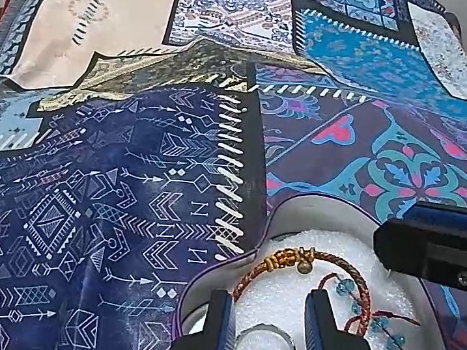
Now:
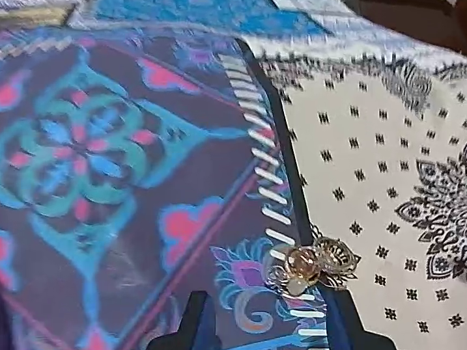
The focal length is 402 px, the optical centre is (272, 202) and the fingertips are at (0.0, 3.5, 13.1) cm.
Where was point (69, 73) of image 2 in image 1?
[389, 128]
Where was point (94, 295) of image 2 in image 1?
[453, 300]
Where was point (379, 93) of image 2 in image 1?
out of view
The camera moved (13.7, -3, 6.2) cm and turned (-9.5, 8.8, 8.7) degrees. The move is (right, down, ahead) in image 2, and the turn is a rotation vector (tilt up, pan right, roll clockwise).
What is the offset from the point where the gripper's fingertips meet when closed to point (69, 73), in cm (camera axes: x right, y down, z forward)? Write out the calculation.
Match in image 1: (389, 128)
Lens distortion: too large to triangulate
Depth ≈ 19.2 cm
Right of the camera ≈ -11.2 cm
Down from the camera ≈ -7.1 cm
From the fingertips = (right, down, depth) - fingertips = (-11.2, -7.1, 19.2) - (0.0, 3.5, 13.1) = (-11.2, -10.6, 6.1) cm
Between the fingers? no
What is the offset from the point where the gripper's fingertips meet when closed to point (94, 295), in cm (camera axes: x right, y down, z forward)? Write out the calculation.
Match in image 1: (453, 300)
Lens distortion: too large to triangulate
Depth ≈ 14.3 cm
Right of the camera ≈ -7.0 cm
Down from the camera ≈ 3.6 cm
From the fingertips = (right, down, depth) - fingertips = (-7.0, 3.6, 14.3) - (0.0, 3.5, 13.1) = (-7.0, 0.1, 1.2) cm
Between the fingers? no
